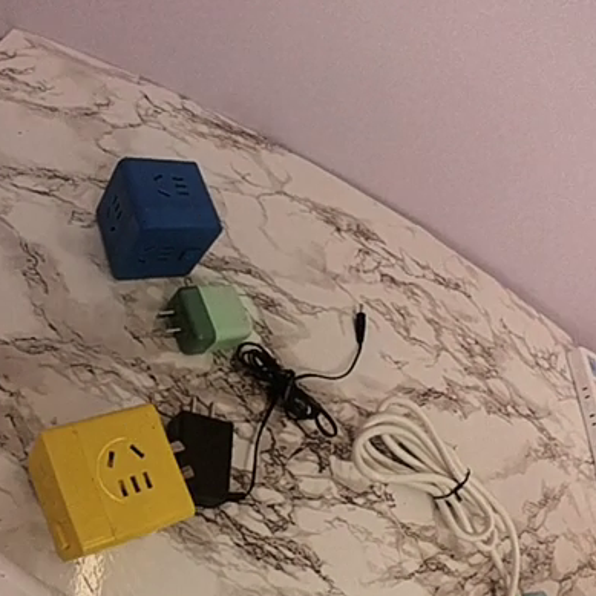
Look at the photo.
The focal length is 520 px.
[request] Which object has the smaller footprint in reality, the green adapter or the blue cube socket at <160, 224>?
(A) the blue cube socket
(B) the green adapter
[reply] B
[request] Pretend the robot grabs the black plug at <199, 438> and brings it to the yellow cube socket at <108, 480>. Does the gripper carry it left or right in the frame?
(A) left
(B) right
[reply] A
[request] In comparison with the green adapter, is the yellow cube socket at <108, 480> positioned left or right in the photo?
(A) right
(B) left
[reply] B
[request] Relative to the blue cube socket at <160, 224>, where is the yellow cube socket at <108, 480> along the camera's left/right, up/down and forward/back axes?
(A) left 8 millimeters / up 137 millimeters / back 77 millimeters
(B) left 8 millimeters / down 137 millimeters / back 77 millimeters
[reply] B
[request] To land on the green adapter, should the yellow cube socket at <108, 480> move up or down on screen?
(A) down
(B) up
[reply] B
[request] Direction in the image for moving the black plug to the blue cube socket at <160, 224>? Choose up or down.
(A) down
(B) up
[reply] B
